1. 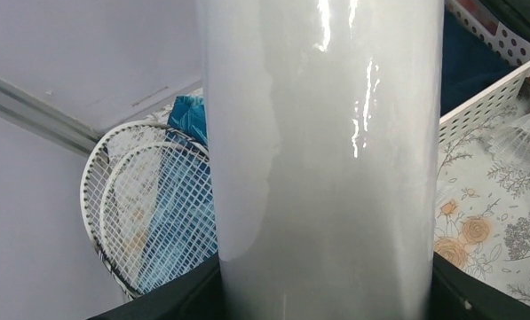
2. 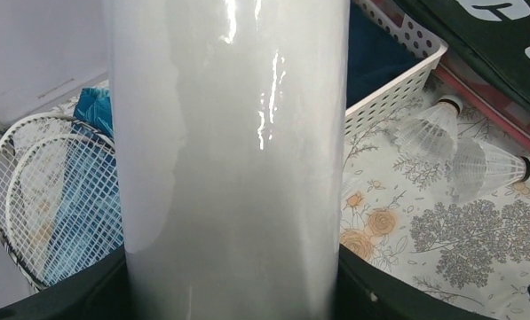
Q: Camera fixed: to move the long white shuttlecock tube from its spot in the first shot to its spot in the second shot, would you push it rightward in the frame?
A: no
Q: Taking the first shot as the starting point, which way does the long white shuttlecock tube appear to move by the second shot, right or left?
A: left
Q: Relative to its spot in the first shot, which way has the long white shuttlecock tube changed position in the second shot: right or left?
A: left
